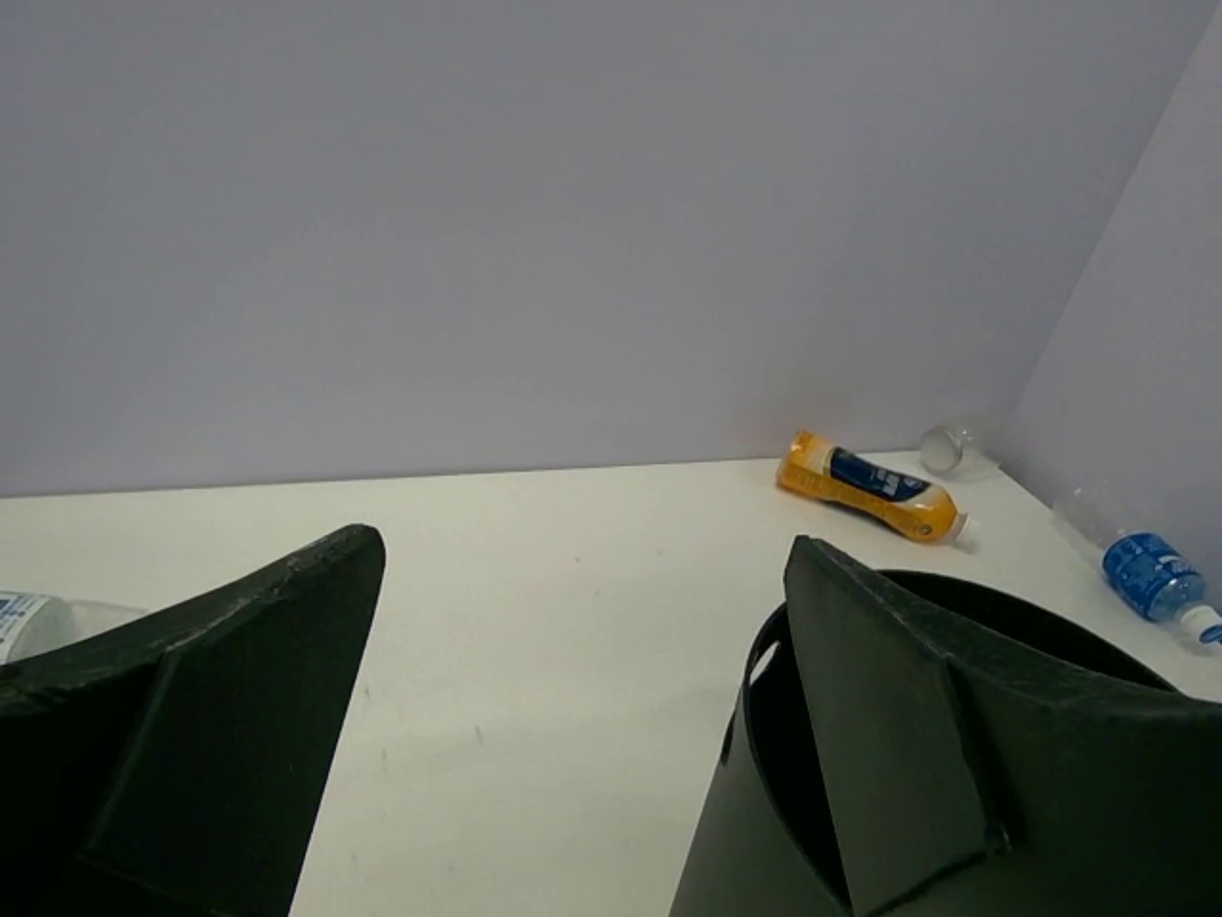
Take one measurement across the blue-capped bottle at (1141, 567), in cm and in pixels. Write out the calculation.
True size ≈ 6.5 cm
Edges: (1117, 592), (1166, 543)
Size in the image = √((1166 − 1117)² + (592 − 543)²) = 69 px
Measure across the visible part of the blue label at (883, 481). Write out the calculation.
True size ≈ 9.4 cm
Edges: (830, 461), (915, 494)
Size in the image = √((915 − 830)² + (494 − 461)²) = 91 px
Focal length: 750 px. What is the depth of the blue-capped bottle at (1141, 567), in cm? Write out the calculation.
Distance from the camera = focal length × true size / size in the image = 750 × 6.5 / 69 = 70.7 cm
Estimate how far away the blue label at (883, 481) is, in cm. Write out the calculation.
Distance from the camera = focal length × true size / size in the image = 750 × 9.4 / 91 = 77.5 cm
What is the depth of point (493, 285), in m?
0.672
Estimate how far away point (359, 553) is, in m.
0.140
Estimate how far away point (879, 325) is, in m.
0.836
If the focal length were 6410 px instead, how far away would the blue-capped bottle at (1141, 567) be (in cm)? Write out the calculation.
Distance from the camera = focal length × true size / size in the image = 6410 × 6.5 / 69 = 603.8 cm
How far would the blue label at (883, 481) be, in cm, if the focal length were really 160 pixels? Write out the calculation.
Distance from the camera = focal length × true size / size in the image = 160 × 9.4 / 91 = 16.5 cm
